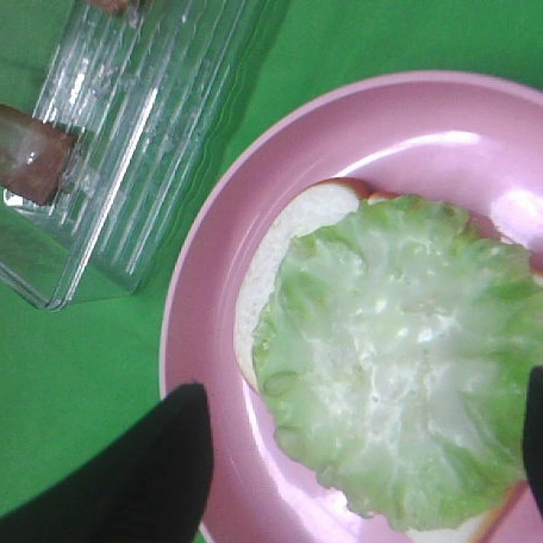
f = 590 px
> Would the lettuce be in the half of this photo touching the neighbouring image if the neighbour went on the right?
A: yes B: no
A
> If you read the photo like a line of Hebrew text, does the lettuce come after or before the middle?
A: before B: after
A
